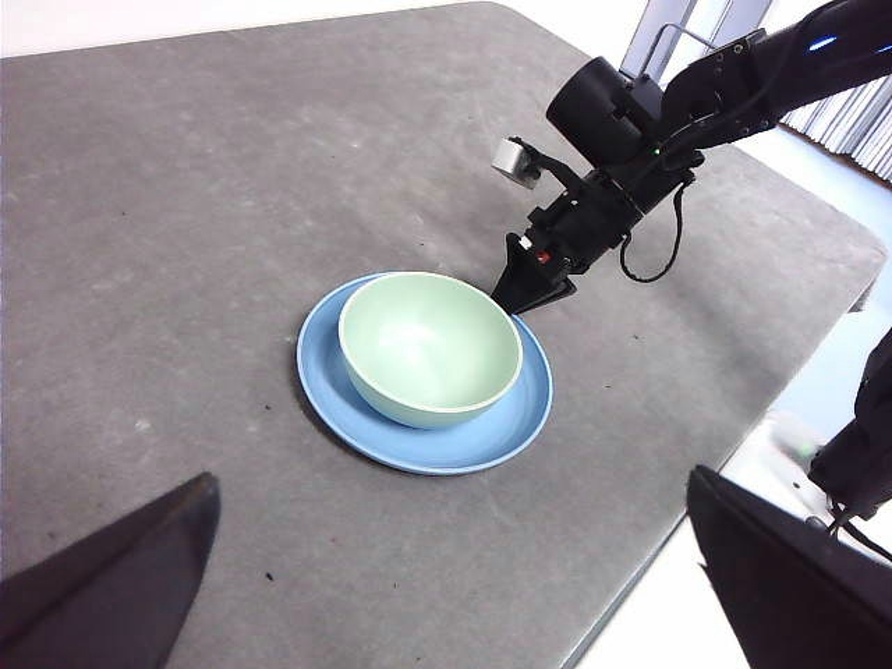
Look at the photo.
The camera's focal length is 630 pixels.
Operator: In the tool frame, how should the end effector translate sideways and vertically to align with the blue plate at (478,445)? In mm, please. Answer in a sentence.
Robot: Move 15 millimeters to the right and 168 millimeters down.
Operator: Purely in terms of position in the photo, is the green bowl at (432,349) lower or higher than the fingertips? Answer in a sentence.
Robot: In the photo, the green bowl at (432,349) appears higher than the fingertips.
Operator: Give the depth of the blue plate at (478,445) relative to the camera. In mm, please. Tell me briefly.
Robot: Maybe 466 millimeters.
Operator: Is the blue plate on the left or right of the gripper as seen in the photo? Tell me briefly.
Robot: Right.
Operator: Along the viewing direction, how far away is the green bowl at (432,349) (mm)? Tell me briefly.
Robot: Approximately 517 millimeters.
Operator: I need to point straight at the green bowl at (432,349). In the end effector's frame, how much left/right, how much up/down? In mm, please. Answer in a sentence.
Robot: The in-plane displacement from the gripper axis to the green bowl at (432,349) amounts to 21 millimeters to the left and 121 millimeters down.
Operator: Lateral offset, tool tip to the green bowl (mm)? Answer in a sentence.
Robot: It's 21 millimeters to the left.
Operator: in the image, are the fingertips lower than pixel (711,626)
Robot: No.
